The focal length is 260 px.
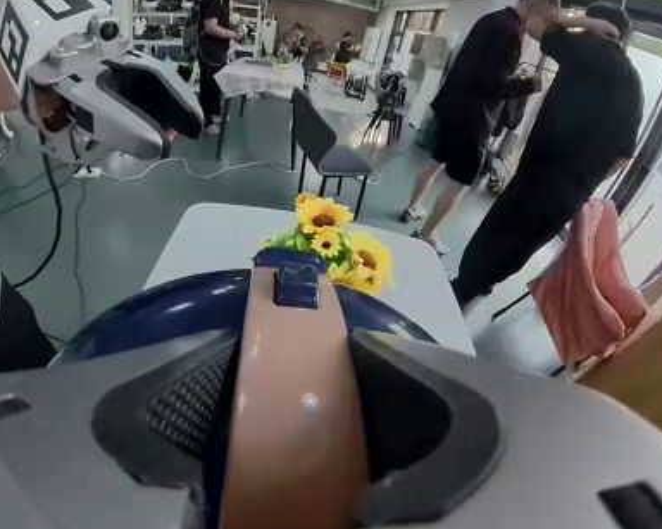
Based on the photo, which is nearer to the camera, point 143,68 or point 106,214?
point 143,68

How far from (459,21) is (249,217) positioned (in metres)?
5.159

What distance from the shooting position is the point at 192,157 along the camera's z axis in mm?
1913

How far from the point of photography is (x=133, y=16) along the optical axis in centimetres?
200.0

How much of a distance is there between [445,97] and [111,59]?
1.558 meters

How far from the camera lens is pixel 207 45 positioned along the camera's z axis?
1.541 metres

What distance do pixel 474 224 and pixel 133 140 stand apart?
8.596 feet

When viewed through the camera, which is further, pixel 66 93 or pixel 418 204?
pixel 418 204

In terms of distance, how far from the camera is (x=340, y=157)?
1615 mm

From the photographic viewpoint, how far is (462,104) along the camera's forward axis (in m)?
1.135

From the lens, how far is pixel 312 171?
2185mm

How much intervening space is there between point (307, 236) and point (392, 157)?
2.968 meters

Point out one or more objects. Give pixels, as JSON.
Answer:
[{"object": "dark latch", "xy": [295, 278]}, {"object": "tan handle", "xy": [285, 498]}]

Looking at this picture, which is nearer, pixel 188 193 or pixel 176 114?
pixel 176 114

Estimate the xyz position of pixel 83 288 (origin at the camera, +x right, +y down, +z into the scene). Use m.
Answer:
(-1.249, 0.193, 1.028)

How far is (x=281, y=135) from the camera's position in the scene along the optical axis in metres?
2.530

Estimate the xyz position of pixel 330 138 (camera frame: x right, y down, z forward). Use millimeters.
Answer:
(5, -617, 1192)

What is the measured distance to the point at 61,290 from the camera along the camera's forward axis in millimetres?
970
